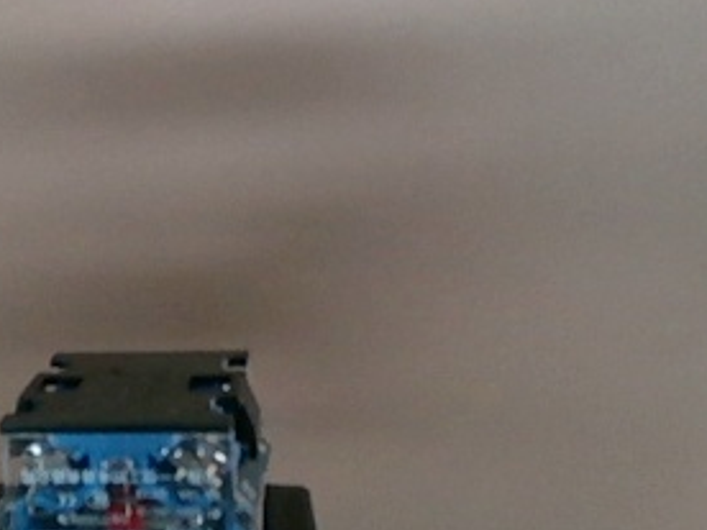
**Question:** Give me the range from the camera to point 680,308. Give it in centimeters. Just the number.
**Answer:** 38.2

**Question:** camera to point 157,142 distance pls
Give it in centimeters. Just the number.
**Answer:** 34.8

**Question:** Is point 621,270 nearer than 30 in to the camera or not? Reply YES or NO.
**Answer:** YES.

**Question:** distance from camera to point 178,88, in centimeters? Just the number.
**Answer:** 34.3

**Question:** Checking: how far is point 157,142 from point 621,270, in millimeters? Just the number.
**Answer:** 174

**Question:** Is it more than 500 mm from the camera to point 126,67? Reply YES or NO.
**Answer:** NO.

